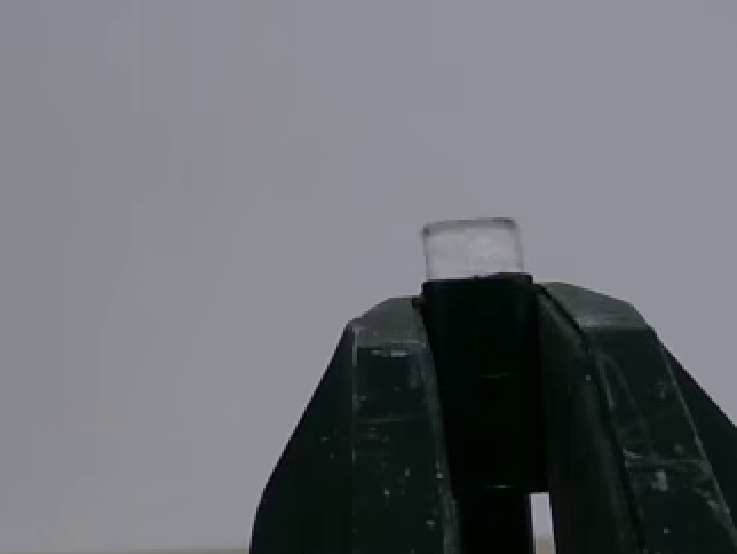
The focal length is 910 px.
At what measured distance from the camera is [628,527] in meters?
0.063

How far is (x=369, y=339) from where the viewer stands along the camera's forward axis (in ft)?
0.272

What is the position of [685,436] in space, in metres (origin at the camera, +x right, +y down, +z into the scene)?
(0.024, 0.012, 0.068)

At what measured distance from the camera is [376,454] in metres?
0.068

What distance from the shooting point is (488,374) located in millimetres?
91

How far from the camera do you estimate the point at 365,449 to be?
69 millimetres

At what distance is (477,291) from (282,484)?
0.106 ft

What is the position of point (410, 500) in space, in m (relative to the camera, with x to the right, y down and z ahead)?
(0.003, 0.016, 0.064)

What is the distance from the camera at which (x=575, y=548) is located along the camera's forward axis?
0.075 metres

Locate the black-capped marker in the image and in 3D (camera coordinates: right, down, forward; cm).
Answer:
[484, 426], at (1.2, 1.5, 9.2)

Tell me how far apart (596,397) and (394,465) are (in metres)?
0.018

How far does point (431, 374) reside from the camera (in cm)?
7.7

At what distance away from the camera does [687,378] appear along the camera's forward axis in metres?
0.074
